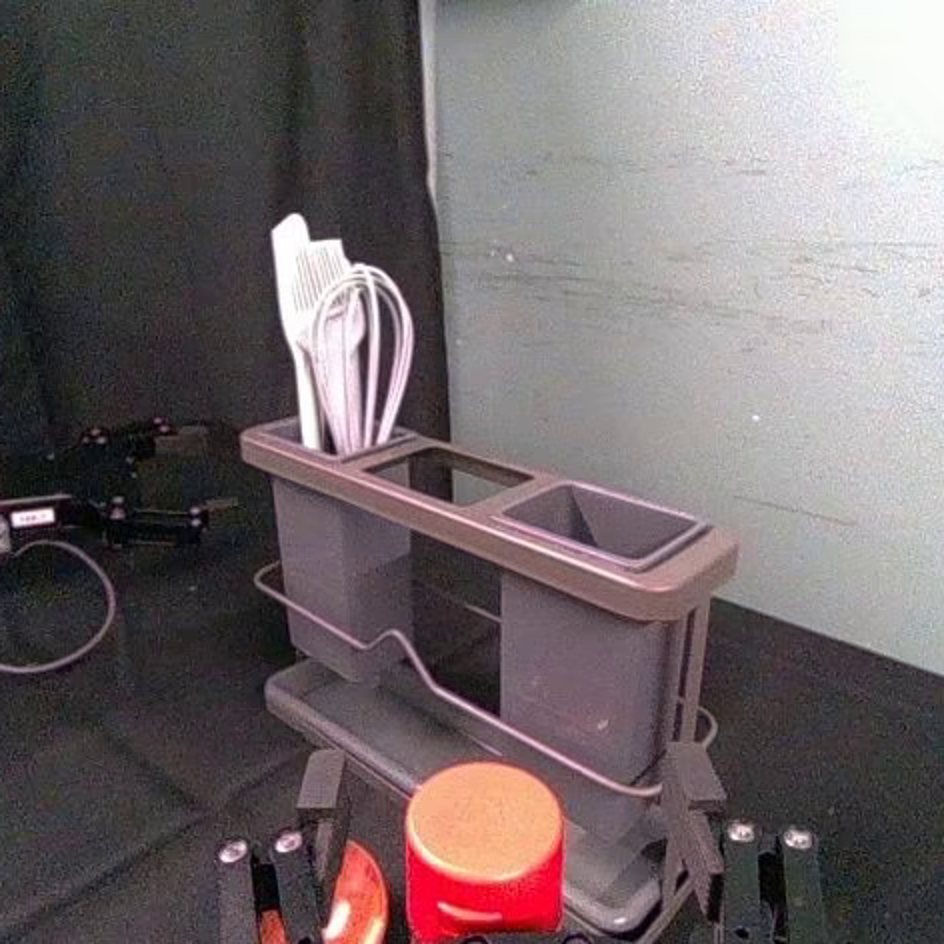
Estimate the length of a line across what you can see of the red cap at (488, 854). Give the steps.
Physical size ≈ 2.7 cm
Edges: (407, 854), (563, 854)
Size in the image = 563 - 407 = 156 px
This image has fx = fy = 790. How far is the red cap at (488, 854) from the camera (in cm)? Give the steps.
Depth = focal length · physical size / size in the image = 790 · 2.7 / 156 = 13.7 cm
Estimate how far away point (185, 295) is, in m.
0.909
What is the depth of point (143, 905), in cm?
33.0
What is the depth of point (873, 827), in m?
0.361
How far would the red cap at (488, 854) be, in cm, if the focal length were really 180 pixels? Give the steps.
Depth = focal length · physical size / size in the image = 180 · 2.7 / 156 = 3.1 cm
